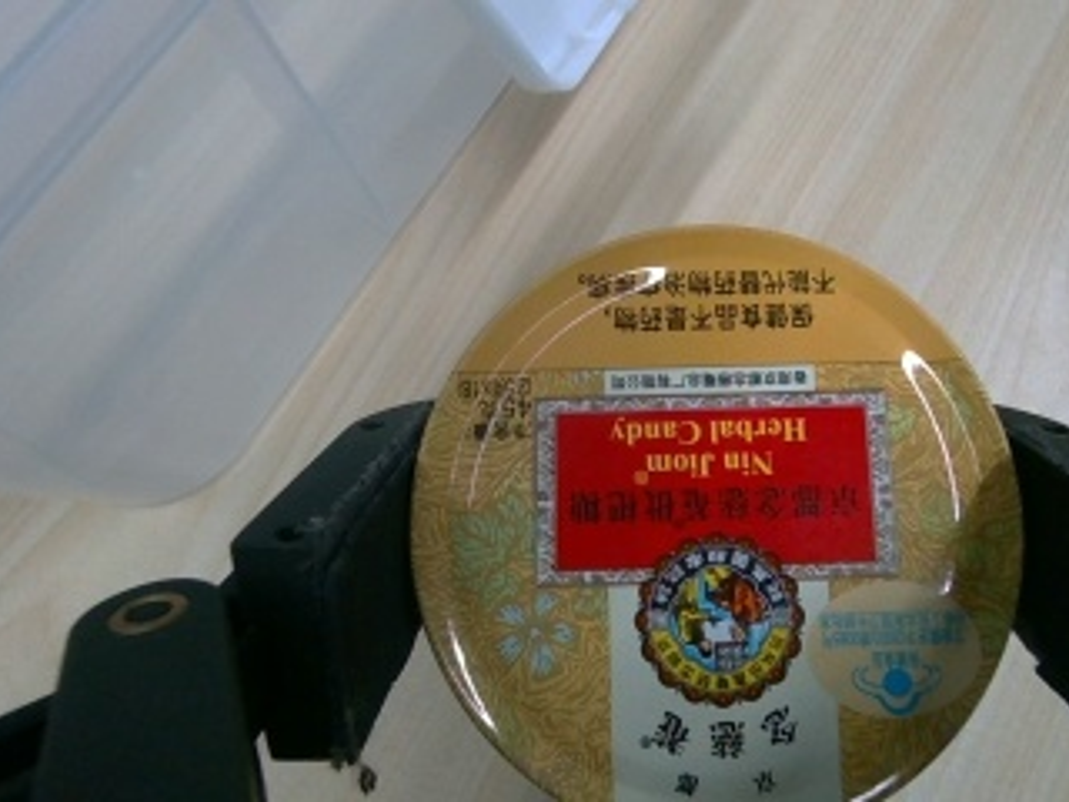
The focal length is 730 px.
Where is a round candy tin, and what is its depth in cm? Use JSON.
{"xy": [719, 512], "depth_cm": 7.6}
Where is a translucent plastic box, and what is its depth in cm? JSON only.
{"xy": [192, 148], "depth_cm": 12.4}
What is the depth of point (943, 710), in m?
0.07
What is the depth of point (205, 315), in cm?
14.8
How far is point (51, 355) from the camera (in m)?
0.12
